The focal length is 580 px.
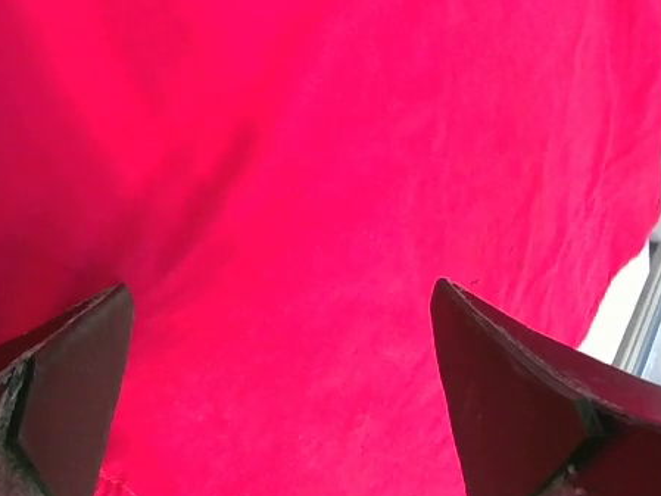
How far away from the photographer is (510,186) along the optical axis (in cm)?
32.3

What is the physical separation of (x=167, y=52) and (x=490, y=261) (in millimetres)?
223

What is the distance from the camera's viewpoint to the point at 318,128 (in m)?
0.198

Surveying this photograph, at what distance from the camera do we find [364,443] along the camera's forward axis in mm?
244

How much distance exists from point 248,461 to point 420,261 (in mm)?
116

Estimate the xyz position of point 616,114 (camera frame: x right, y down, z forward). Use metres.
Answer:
(0.213, -0.101, 0.445)

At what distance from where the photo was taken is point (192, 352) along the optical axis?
16.7cm

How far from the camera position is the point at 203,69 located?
156mm

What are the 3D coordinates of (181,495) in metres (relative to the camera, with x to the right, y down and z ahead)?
(-0.044, 0.073, 0.169)

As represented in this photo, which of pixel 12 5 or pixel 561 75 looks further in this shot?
pixel 561 75

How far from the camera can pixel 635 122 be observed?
0.473m

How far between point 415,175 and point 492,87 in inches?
3.14

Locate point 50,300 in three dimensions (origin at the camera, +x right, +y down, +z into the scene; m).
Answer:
(-0.067, 0.013, 0.133)

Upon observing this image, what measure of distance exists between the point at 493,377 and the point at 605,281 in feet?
1.441

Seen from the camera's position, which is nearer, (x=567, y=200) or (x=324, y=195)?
(x=324, y=195)

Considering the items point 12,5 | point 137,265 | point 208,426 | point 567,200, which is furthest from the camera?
point 567,200

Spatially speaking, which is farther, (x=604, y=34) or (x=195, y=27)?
(x=604, y=34)

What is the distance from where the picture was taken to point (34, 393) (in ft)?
0.295

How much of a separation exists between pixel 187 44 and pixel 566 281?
1.142 ft

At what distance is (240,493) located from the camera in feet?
0.628

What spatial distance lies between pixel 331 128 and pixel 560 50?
21.6cm

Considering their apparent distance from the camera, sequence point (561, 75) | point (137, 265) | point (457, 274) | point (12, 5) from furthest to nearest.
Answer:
point (561, 75), point (457, 274), point (137, 265), point (12, 5)

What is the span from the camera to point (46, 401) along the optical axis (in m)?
0.095
